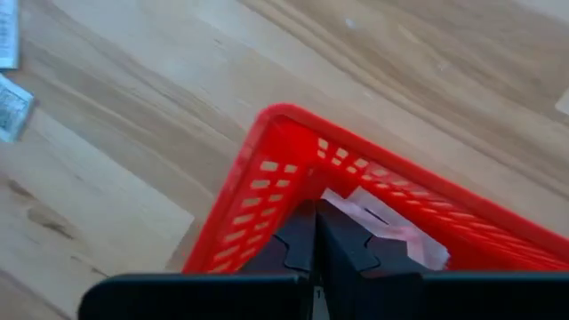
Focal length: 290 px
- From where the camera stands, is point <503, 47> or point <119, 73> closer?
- point <503, 47>
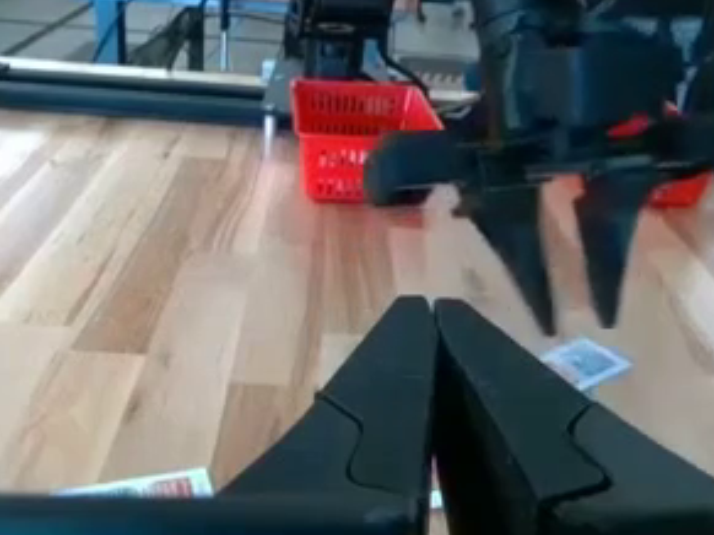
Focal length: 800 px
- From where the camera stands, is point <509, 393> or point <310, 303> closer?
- point <509, 393>
